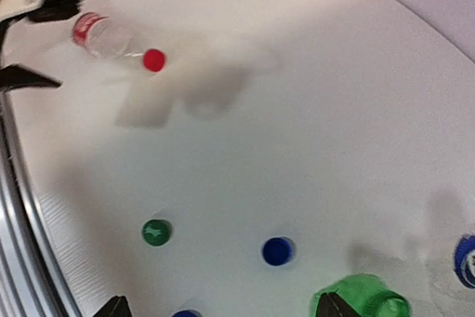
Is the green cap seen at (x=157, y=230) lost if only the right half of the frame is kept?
Yes
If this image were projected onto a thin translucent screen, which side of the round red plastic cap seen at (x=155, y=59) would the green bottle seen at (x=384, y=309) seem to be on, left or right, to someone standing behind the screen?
Left
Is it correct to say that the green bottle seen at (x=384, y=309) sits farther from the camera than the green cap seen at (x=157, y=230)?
No
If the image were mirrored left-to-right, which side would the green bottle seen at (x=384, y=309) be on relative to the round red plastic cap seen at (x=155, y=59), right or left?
Left
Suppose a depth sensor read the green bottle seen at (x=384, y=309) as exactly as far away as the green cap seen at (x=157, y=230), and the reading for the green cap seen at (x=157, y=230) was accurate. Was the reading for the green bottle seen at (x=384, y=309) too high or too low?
Too high
